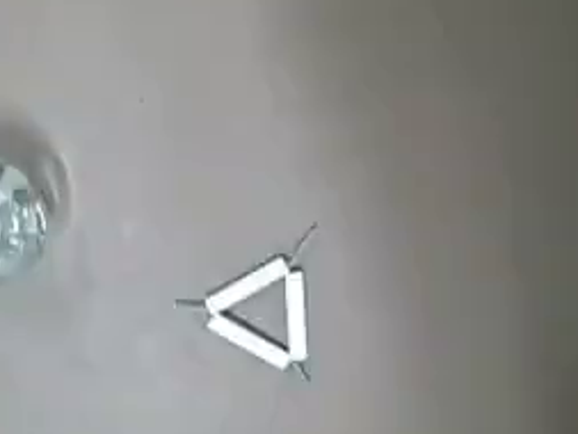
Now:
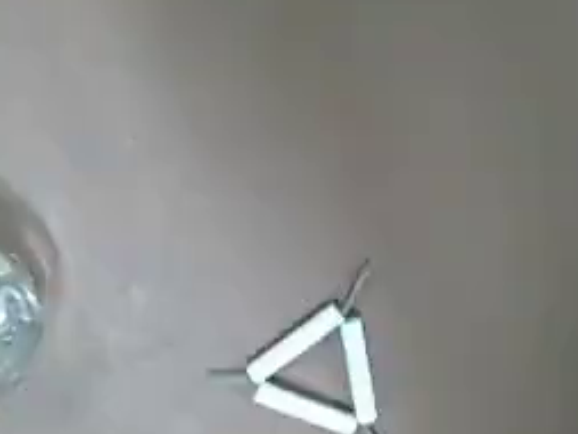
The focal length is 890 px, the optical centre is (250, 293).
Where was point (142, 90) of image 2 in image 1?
[152, 63]
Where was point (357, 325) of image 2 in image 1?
[299, 278]
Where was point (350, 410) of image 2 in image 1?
[285, 347]
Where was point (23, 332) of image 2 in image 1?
[31, 241]
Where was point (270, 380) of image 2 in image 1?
[223, 313]
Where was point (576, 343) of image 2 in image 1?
[476, 317]
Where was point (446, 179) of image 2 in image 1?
[384, 167]
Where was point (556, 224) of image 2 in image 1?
[469, 216]
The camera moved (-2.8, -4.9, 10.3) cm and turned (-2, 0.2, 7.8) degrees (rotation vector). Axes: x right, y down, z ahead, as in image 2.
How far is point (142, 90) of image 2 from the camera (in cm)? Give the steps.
In image 1: (152, 63)
Lens distortion: small
Corrected for the turn = (152, 63) rotated by (2, -0.2, -7.8) degrees = (115, 45)
Parallax in y = 45 - 90 = -45 px
Pixels from centre = 45 - 293 = -248 px
Depth = (focal length * move down - pixels from centre * move ahead) / parallax = (890 * (-4.9) - (-248) * 10.3) / (-45) = (-4361 - (-2554.4)) / (-45) = -1806.6 / (-45) = 40.1 cm
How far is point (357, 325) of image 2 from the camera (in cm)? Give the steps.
In image 1: (299, 278)
Lens distortion: small
Corrected for the turn = (299, 278) rotated by (2, -0.2, -7.8) degrees = (291, 241)
Parallax in y = 241 - 325 = -84 px
Pixels from centre = 241 - 293 = -52 px
Depth = (focal length * move down - pixels from centre * move ahead) / parallax = (890 * (-4.9) - (-52) * 10.3) / (-84) = (-4361 - (-535.6)) / (-84) = -3825.4 / (-84) = 45.5 cm
